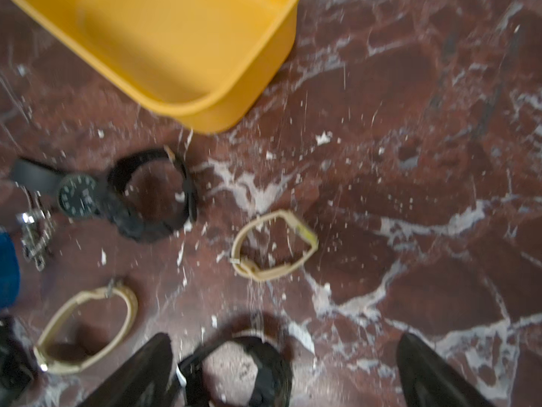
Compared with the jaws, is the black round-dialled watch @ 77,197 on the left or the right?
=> left
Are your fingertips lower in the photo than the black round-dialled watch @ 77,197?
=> yes
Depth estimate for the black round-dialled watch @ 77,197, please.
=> 23.5 centimetres
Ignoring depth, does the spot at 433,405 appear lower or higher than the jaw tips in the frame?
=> lower
